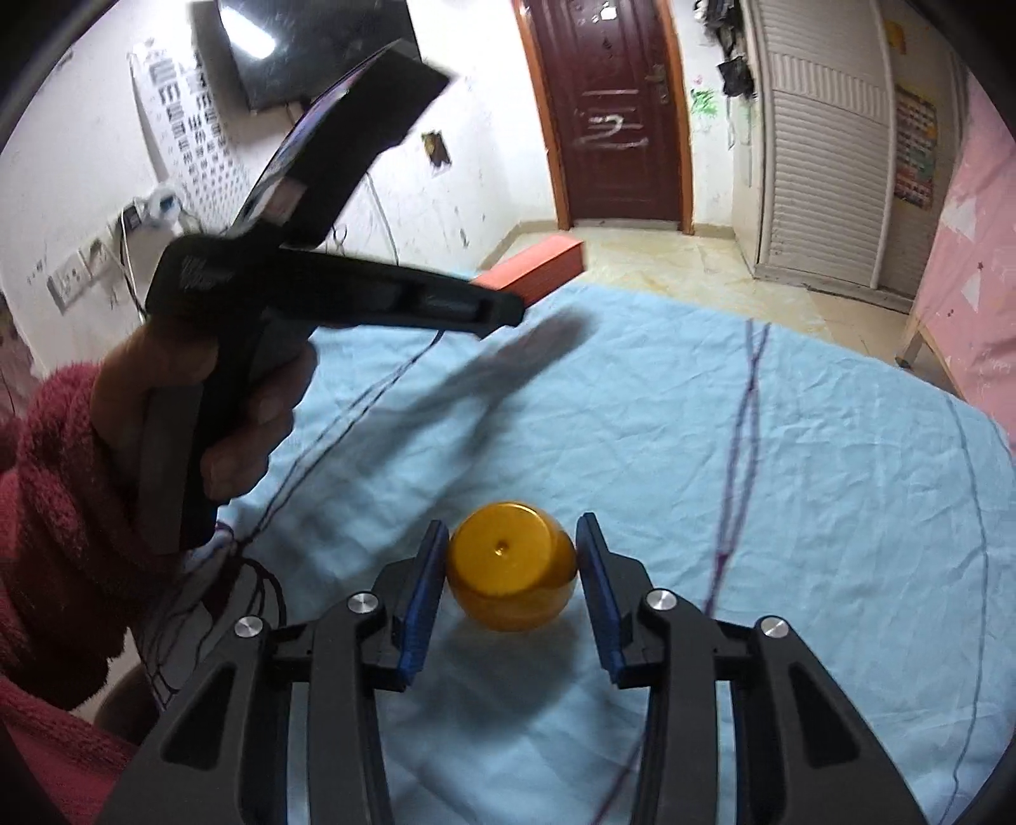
> From the camera's point of view, does the yellow round cap at (508, 572) need to move closer or farther to get to the blue cloth at (667, 455)?
Farther.
> Against the blue cloth at (667, 455), is the yellow round cap at (508, 572) positioned right or left in this shot?
Left.
> Is the width of the yellow round cap at (508, 572) larger than 20 mm?
Yes.
> Which way in the image, up or down, should the robot move the orange box at (540, 267) to put it at the yellow round cap at (508, 572)?
Down.
